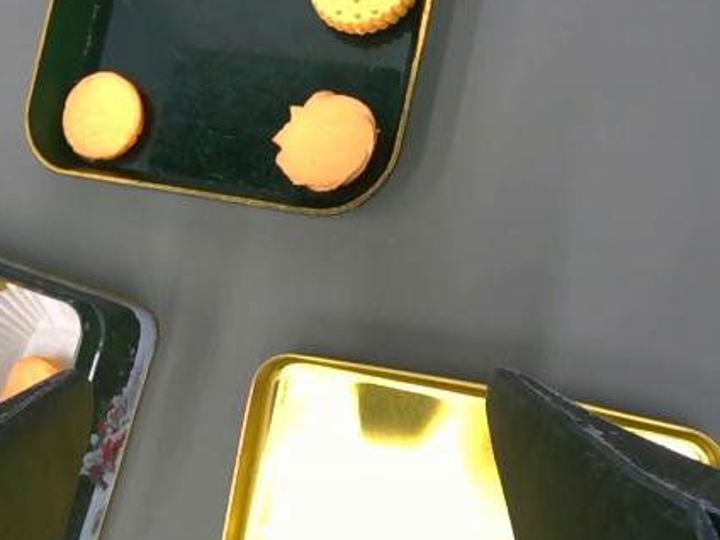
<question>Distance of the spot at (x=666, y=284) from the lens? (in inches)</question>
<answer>9.9 inches.</answer>
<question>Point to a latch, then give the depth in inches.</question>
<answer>Not found.</answer>
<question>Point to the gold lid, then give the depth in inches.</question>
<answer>(x=440, y=527), 10.2 inches</answer>
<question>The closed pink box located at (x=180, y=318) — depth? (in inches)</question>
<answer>No closed pink box in this image.</answer>
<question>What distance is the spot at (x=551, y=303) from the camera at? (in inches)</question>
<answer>10.3 inches.</answer>
